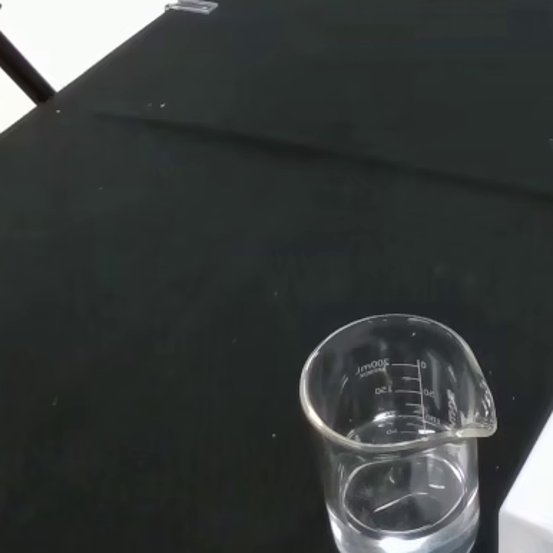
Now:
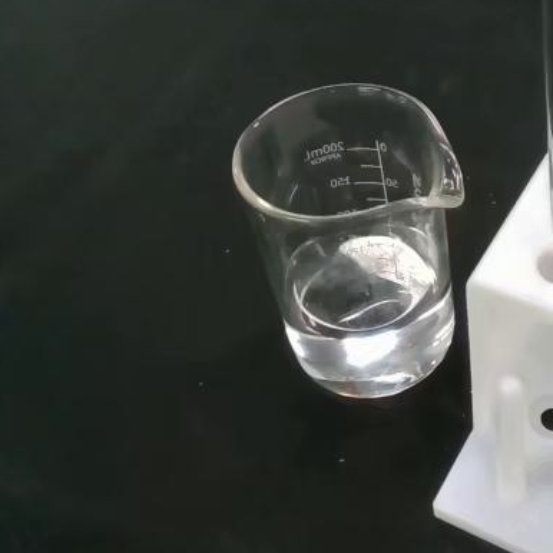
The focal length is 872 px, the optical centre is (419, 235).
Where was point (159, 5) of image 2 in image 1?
[214, 189]
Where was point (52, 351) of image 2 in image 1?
[114, 529]
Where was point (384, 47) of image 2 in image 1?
[415, 240]
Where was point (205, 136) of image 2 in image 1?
[254, 320]
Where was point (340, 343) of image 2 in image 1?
[379, 543]
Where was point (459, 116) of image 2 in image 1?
[481, 311]
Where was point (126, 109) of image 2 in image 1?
[183, 290]
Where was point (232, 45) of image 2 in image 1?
[279, 231]
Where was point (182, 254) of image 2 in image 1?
[232, 436]
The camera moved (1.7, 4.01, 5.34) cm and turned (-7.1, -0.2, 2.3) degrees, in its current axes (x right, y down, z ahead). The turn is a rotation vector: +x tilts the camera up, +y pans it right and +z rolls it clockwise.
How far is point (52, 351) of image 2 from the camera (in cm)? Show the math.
Same point in image 1: (114, 529)
Lens distortion: small
Without the rotation = (114, 529) rotated by (7.1, 0.2, -2.3) degrees = (137, 424)
Parallax in x = 137 - 52 = 85 px
Pixels from centre = 137 - 419 = -282 px
Depth = (focal length × move right - pixels from centre × move ahead) / parallax = (872 × 1.7 - (-282) × 5.34) / 85 = (1482.4 - (-1505.88)) / 85 = 2988.28 / 85 = 35.2 cm
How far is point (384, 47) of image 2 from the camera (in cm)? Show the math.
Same point in image 1: (415, 240)
Lens distortion: small
Without the rotation = (415, 240) rotated by (7.1, 0.2, -2.3) degrees = (416, 132)
Parallax in y = 132 - 47 = 85 px
Pixels from centre = 132 - 235 = -103 px
Depth = (focal length × move down - pixels from centre × move ahead) / parallax = (872 × 4.01 - (-103) × 5.34) / 85 = (3496.72 - (-550.02)) / 85 = 4046.74 / 85 = 47.6 cm
